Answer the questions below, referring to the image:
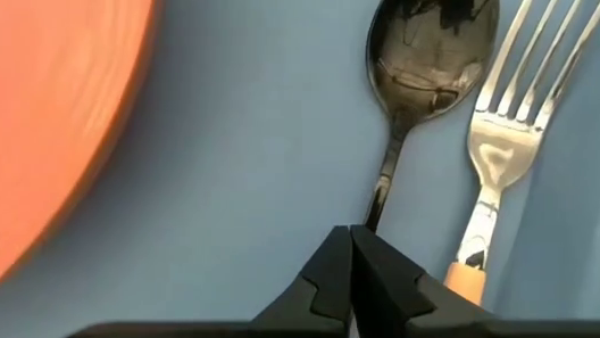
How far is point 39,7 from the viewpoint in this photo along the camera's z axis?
0.130 meters

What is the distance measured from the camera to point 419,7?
11.6cm

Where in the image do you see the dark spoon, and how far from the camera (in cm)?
(428, 41), 11.6 cm

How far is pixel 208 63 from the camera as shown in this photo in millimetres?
132

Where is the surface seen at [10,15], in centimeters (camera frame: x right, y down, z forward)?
(-9.8, -5.2, 13.1)

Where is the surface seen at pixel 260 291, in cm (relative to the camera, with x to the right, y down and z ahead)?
(-1.3, 4.0, 12.0)

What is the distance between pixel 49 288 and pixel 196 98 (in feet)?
0.269

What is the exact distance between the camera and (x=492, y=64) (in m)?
0.121

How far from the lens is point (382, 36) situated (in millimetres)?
117

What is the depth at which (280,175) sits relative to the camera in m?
0.124

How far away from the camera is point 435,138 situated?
0.121 meters

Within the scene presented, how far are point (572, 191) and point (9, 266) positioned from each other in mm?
153

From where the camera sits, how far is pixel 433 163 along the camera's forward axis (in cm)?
12.0

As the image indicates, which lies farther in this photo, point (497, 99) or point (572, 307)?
point (497, 99)

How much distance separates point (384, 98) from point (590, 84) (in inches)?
2.48

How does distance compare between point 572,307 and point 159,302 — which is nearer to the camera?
point 572,307

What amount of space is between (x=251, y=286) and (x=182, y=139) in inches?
2.17

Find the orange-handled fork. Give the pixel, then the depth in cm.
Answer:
[515, 121], 11.6 cm
